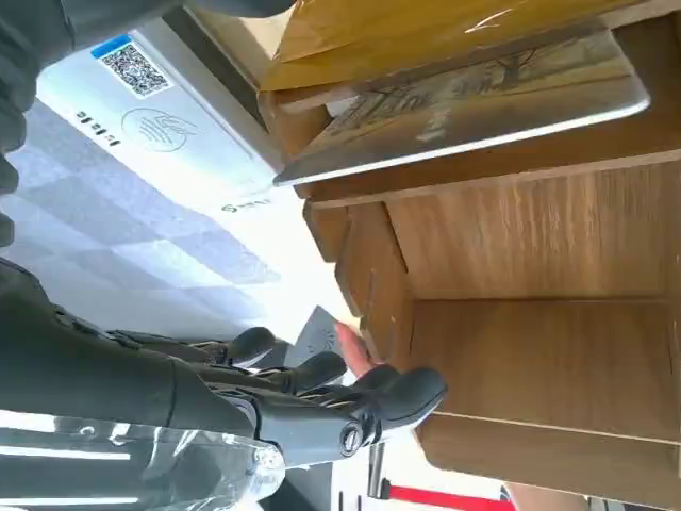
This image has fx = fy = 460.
Out of the QR code located at <133, 66> and the spot at pixel <451, 290>, which is closer in? Answer in a sentence. Answer: Out of the QR code located at <133, 66> and the spot at pixel <451, 290>, closest to the camera is the QR code located at <133, 66>.
From where the camera sits, does the spot at pixel <580, 415> lie nearer than the spot at pixel <429, 134>? (Y/N) Answer: N
What's the as-the-crow-flies distance from the spot at pixel <407, 67> to the QR code located at <133, 66>? Answer in a sentence. Answer: As the crow flies, the spot at pixel <407, 67> to the QR code located at <133, 66> is 119 mm.
is the spot at pixel <574, 99> further away than 30 mm from cam
(Y/N) Answer: Y
Along the viewing direction, how far away is the spot at pixel <407, 67>? Use a full sentence. Answer: The distance between the camera and the spot at pixel <407, 67> comes out to 108 mm.
Is the spot at pixel <617, 231> in excess of 200 mm from the lens? (Y/N) Answer: N
Find the distance between the spot at pixel <187, 45> and the camera. Answer in a sentence. Answer: The image puts the spot at pixel <187, 45> at a depth of 174 mm.
